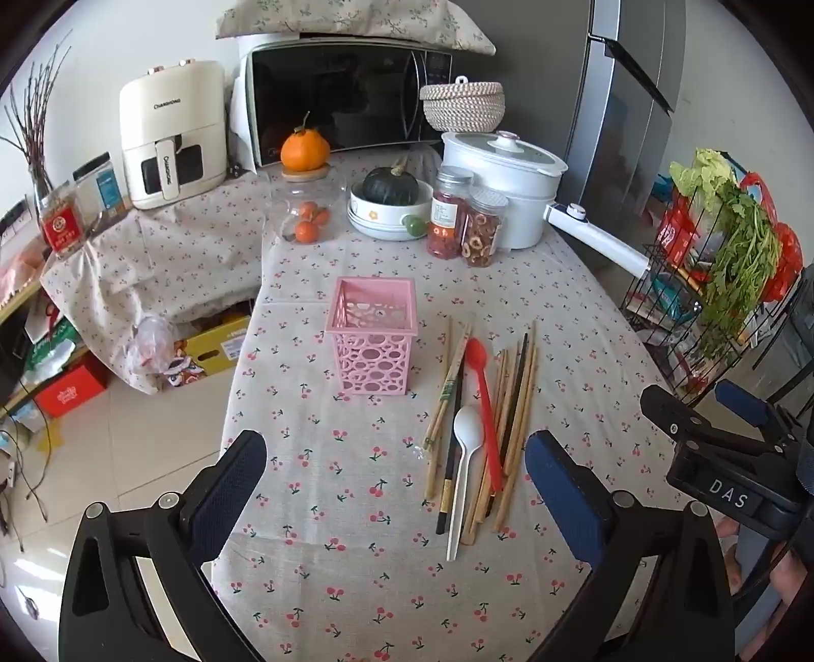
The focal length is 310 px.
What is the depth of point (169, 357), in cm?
51.4
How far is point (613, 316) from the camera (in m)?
0.440
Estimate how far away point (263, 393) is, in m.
0.317
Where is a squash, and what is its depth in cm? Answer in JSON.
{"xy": [306, 150], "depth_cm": 40.5}
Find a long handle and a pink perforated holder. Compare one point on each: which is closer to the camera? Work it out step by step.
Long handle: at (453, 541), depth ≈ 22.7 cm
Pink perforated holder: at (371, 357), depth ≈ 28.5 cm
Comparison: 22.7 < 28.5
Answer: long handle
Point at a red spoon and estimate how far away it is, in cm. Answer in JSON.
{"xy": [476, 352], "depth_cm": 36.9}
